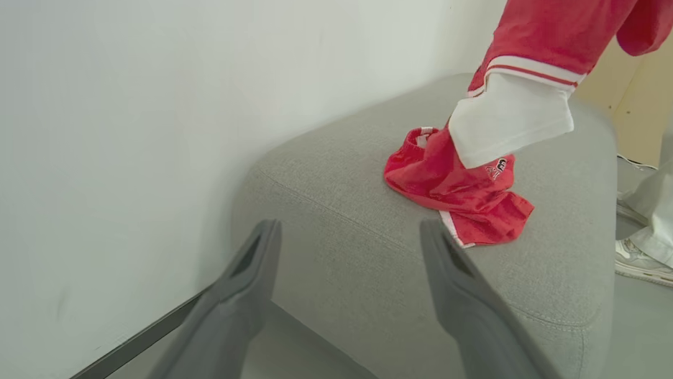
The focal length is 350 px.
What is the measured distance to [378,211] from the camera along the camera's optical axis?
1.524ft

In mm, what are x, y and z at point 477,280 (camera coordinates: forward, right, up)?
(81, 33, -22)

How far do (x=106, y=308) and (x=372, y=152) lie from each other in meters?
0.467

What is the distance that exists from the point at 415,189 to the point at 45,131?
424mm

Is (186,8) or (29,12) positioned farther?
(186,8)

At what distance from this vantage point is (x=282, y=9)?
1.790ft

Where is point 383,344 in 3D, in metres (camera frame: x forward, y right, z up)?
(0.472, 0.064, -0.208)

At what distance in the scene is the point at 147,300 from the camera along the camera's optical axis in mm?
597

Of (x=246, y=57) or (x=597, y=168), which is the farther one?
(x=597, y=168)

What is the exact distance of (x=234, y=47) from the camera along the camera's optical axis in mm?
510

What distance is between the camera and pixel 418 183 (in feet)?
1.478

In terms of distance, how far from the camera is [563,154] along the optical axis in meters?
0.667

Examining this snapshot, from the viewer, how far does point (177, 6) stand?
1.390ft

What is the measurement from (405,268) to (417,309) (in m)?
0.050

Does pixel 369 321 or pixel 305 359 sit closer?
pixel 369 321

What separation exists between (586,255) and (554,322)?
0.116 meters

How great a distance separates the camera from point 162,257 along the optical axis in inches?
22.99

